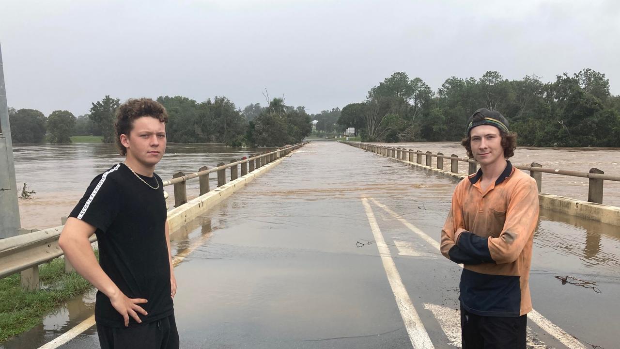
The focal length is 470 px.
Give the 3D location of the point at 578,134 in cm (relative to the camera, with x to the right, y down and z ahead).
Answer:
(3324, -501, 5859)

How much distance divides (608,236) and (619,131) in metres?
56.7

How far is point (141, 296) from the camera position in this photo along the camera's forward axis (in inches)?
93.1

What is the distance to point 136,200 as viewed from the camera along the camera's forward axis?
7.61 ft

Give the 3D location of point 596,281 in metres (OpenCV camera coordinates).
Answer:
(3.42, 1.28, 5.64)

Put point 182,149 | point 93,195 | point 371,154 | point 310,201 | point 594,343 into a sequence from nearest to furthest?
point 93,195
point 594,343
point 310,201
point 371,154
point 182,149

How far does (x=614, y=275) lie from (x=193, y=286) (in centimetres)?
519

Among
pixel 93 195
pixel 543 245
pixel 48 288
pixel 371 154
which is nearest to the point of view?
pixel 93 195

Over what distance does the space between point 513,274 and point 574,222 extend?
8.26m

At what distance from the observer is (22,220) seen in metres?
12.4

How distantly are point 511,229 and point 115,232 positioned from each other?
1964mm

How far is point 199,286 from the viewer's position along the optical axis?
5.59m

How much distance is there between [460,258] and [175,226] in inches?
286

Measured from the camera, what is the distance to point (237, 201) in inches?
516

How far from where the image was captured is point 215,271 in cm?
618

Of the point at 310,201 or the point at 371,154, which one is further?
the point at 371,154

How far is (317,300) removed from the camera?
504cm

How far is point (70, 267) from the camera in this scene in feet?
19.6

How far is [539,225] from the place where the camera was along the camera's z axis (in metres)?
9.39

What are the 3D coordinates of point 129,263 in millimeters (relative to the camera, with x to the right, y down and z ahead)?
(-890, 438, 2330)

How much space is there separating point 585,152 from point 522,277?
162 feet

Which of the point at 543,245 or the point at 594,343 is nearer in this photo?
the point at 594,343
